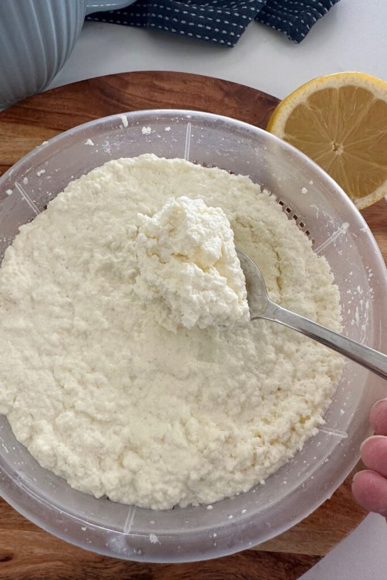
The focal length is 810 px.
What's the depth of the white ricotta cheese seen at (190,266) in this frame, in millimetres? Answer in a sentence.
It's roughly 304 millimetres from the lens.
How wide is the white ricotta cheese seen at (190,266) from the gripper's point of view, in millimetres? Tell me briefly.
50 millimetres, roughly.
